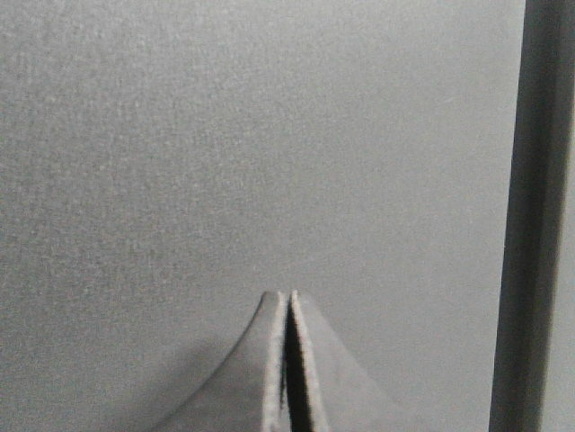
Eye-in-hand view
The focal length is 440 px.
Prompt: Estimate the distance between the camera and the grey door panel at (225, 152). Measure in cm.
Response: 15.7

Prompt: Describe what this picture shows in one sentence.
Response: A close-up of a plain grey, finely speckled flat surface with a dark vertical strip near its right edge, and the tip of a grey gripper at the bottom.

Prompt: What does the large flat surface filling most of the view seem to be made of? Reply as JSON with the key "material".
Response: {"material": "painted or coated metal, or textured plastic"}

